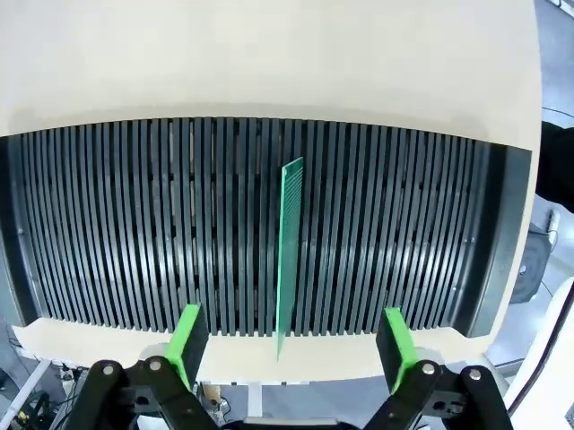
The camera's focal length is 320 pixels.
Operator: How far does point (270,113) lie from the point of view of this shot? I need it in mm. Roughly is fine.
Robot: 238
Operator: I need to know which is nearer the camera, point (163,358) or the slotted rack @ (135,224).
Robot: point (163,358)
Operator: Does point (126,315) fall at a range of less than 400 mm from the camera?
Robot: yes
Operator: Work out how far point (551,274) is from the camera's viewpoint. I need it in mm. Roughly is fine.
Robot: 1368
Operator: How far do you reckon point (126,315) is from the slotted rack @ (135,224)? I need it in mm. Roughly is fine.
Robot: 87
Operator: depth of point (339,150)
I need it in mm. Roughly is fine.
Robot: 228
